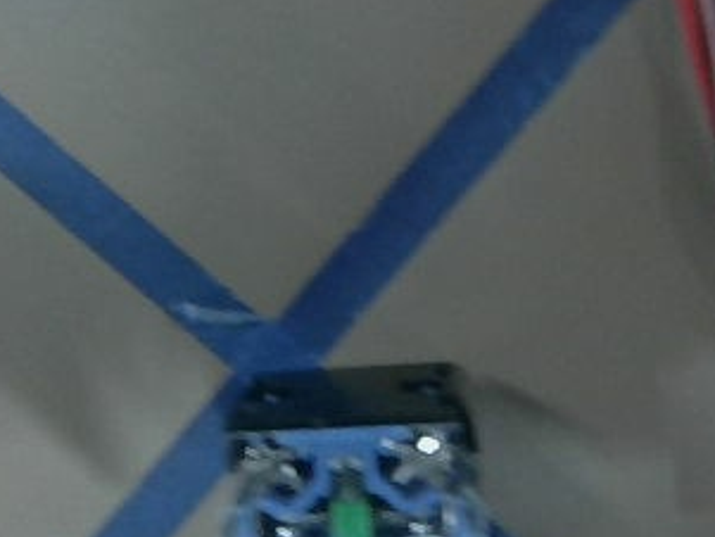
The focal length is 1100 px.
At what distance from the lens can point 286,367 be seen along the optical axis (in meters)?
0.180

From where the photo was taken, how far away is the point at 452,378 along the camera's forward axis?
175mm

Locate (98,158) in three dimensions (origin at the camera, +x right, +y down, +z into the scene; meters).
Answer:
(-0.042, -0.018, 0.174)

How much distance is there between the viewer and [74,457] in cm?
18.6

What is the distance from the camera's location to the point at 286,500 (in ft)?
0.553

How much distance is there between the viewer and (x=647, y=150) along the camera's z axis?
16.8 cm

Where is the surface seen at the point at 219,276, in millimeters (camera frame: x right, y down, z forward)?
(-22, 1, 177)

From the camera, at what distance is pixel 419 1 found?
0.542 ft

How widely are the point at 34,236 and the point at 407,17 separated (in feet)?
0.229

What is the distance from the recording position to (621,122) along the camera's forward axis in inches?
6.60

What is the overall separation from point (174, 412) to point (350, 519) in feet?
0.117

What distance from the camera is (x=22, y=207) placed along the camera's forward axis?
17.7cm

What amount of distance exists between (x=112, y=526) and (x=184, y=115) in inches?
2.81

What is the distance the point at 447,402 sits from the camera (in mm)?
169

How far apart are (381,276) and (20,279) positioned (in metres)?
0.059

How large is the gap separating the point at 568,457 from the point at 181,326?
0.066m

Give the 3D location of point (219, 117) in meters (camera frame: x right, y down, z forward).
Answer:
(-0.022, -0.024, 0.171)

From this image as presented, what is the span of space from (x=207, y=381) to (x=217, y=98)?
0.152ft
